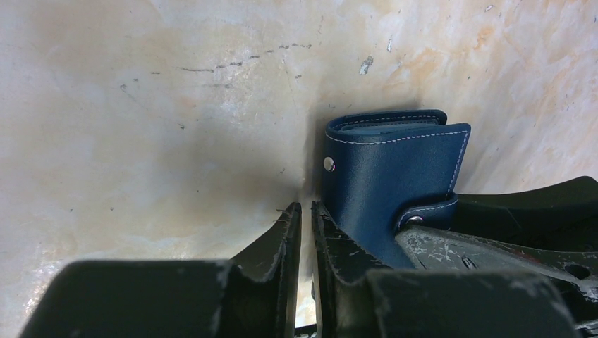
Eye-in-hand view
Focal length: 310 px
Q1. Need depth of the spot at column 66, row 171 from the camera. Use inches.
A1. 3.7 in

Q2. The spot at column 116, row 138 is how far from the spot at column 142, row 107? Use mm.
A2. 13 mm

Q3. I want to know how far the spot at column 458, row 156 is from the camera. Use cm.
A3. 15.6 cm

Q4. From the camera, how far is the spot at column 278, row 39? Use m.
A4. 0.110 m

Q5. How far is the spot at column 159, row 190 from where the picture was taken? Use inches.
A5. 4.4 in

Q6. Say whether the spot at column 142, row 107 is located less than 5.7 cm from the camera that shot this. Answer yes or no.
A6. no

